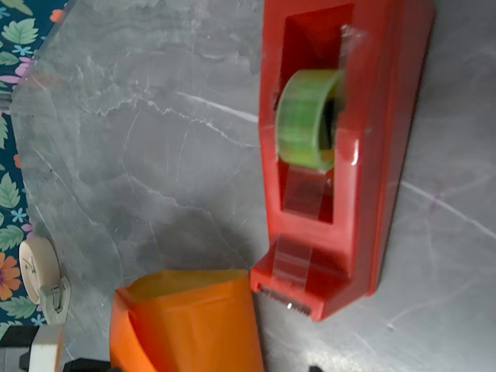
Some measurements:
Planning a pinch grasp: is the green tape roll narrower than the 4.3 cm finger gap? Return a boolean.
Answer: True
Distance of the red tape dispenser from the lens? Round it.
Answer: The range from the camera to the red tape dispenser is 12 cm.
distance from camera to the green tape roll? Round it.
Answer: Looking through the camera, the green tape roll is about 12 cm away.
